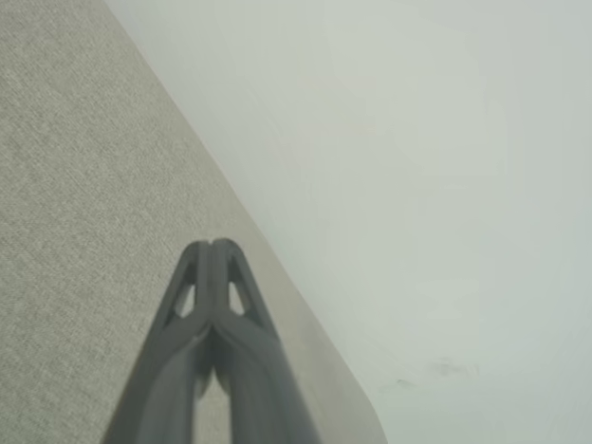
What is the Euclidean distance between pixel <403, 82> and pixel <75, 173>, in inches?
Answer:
18.3 inches
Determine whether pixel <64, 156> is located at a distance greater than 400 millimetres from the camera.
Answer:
No
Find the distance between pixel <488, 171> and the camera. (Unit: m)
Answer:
0.686 metres
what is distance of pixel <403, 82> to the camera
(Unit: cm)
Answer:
60.3 centimetres
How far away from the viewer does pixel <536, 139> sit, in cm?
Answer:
66.0 centimetres
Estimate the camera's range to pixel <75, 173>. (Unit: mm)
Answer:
243 millimetres
